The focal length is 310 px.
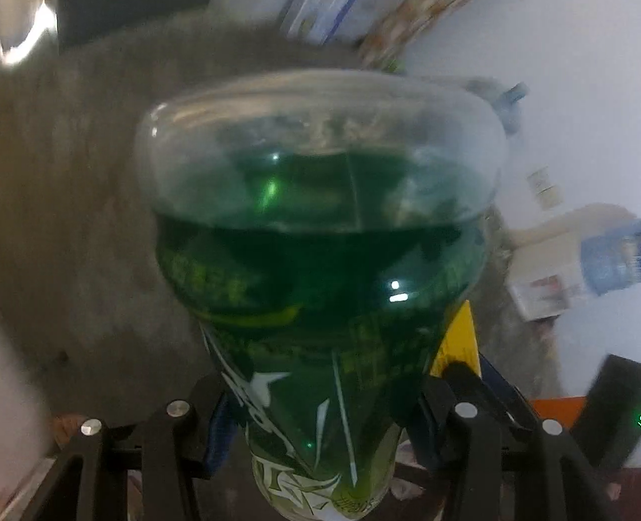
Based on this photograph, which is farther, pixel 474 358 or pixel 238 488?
pixel 238 488

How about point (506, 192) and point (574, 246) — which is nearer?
point (574, 246)

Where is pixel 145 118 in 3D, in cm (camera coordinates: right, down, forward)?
(-40.7, -33.8, 58.0)

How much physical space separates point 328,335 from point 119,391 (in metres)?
0.57

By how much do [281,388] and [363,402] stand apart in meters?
0.02

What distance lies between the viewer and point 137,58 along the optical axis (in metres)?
0.59

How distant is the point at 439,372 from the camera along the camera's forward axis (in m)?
0.17

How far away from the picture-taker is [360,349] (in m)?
0.06

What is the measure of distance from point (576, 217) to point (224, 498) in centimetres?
154.8

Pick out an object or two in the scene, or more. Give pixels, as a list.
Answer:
- green plastic bottle (322, 260)
- water dispenser (582, 260)

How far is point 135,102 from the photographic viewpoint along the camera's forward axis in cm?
57.2

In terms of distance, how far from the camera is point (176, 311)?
537 millimetres

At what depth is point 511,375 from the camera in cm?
107.5

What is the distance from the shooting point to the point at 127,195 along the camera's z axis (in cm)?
53.0

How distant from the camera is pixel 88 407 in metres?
0.40

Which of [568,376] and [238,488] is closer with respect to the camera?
[238,488]

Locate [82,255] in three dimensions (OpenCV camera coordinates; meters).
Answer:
(-0.453, -0.016, 0.457)
